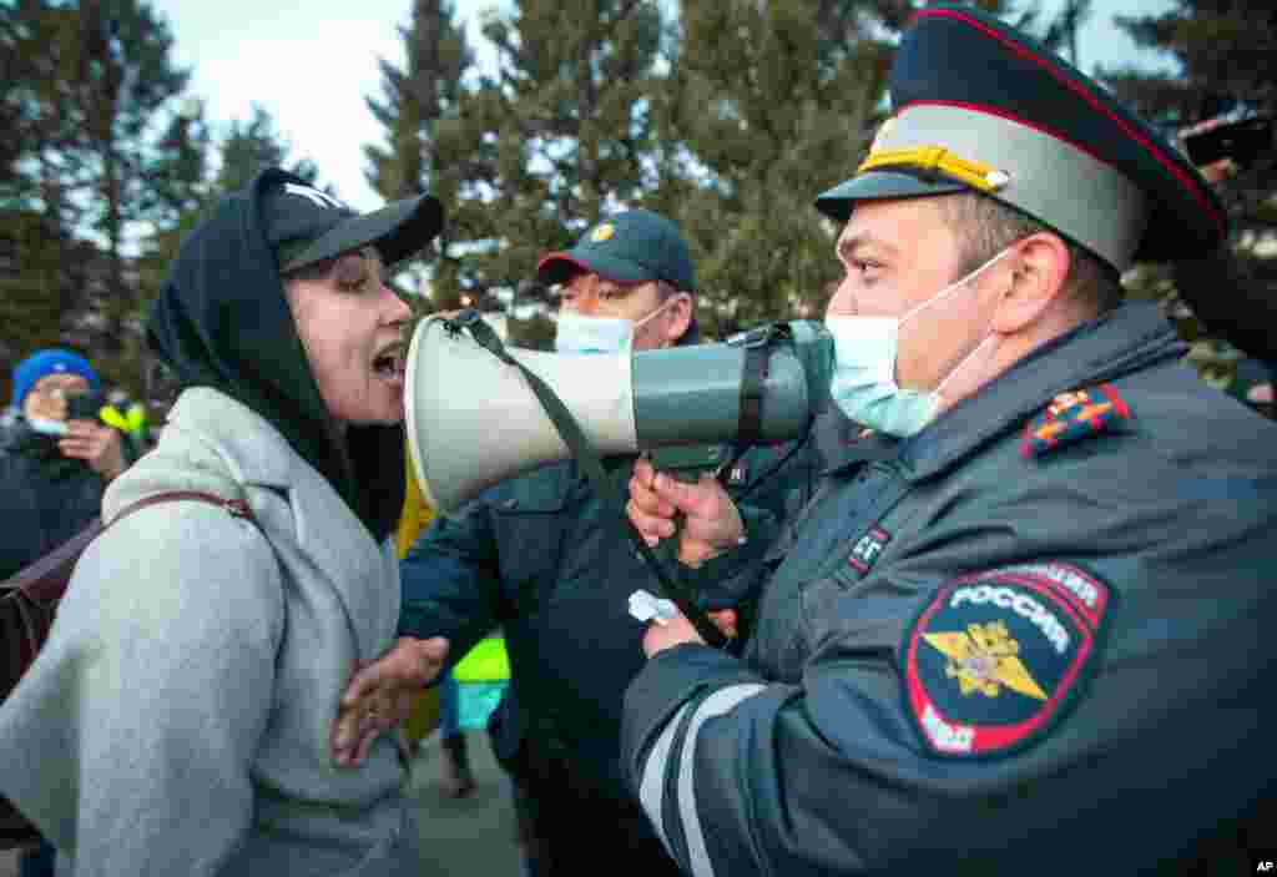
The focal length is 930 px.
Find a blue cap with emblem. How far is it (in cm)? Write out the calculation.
Location: (627, 253)
Opposite edges: (541, 258), (687, 251)
Span in pixels = √((687 − 541)² + (258 − 251)²) = 146 px
Physical span ≈ 20.1 cm
Depth = focal length × physical span / span in pixels = 930 × 20.1 / 146 = 128.0 cm
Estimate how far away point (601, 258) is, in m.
1.26
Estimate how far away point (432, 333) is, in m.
0.73
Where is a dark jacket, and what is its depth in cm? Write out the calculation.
Location: (561, 596)
Opposite edges: (454, 658), (806, 447)
Span in pixels = √((806 − 454)² + (658 − 447)²) = 410 px
Physical span ≈ 42.8 cm
Depth = focal length × physical span / span in pixels = 930 × 42.8 / 410 = 97.1 cm
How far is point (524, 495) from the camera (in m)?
0.99
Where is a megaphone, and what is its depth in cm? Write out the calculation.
Location: (600, 396)
Opposite edges: (409, 419), (827, 377)
Span in pixels = √((827 − 409)² + (419 − 377)²) = 420 px
Physical span ≈ 32.0 cm
Depth = focal length × physical span / span in pixels = 930 × 32.0 / 420 = 70.9 cm
